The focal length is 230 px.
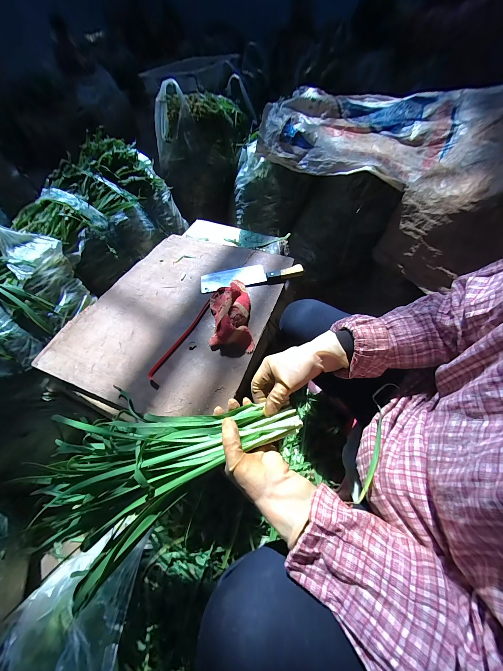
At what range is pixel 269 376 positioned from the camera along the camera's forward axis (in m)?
0.360

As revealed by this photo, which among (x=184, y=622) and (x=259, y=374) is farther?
(x=184, y=622)

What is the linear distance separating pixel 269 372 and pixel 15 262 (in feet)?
2.211

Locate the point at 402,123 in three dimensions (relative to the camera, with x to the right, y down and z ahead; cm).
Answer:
(49.3, -69.1, 75.5)

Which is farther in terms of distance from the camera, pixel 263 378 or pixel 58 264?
pixel 58 264

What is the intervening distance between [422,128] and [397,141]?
0.084 m

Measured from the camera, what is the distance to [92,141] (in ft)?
2.613

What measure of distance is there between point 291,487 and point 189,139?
1.215 metres

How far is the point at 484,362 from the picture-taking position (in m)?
0.238

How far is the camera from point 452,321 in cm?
30.6

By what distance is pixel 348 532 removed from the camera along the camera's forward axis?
10.17 inches

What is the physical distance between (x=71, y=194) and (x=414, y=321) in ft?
3.261

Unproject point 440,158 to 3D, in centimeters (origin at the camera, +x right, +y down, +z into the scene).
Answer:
(55.8, -52.2, 68.4)

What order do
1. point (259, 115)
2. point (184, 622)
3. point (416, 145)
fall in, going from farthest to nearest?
point (259, 115), point (416, 145), point (184, 622)

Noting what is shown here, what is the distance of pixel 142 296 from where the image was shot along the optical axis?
2.036ft

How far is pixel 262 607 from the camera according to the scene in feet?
0.787

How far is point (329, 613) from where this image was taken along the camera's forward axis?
0.771 ft

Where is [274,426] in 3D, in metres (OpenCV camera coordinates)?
(0.034, 0.133, 0.337)

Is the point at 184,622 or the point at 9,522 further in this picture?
the point at 9,522

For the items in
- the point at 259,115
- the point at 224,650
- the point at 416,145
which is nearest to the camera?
the point at 224,650

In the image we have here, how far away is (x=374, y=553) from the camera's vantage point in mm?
245

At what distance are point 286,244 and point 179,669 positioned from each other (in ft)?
3.127

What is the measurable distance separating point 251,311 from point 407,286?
65.6 cm
